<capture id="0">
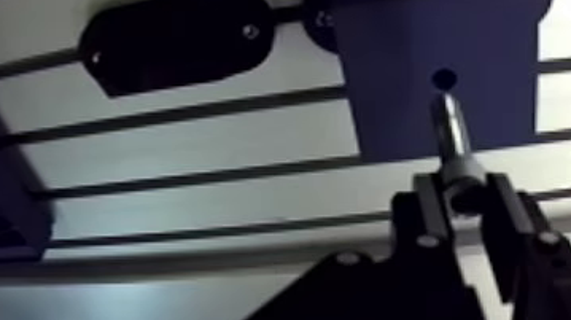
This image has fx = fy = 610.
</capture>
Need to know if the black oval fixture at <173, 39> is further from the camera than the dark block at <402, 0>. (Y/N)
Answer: Y.
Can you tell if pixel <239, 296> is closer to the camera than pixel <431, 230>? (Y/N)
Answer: N.
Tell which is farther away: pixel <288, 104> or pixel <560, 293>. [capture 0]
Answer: Pixel <288, 104>.
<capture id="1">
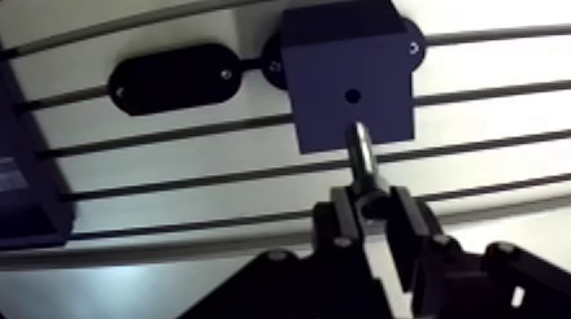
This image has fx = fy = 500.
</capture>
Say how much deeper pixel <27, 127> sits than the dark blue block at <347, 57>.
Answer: About 11.2 cm.
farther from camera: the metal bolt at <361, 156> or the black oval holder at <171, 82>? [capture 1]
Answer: The black oval holder.
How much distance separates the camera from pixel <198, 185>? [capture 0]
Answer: About 37.6 cm.
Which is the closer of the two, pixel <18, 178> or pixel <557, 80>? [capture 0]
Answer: Pixel <557, 80>.
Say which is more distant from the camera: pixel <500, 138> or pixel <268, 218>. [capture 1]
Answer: Pixel <268, 218>.
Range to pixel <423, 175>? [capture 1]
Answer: About 41.6 cm.
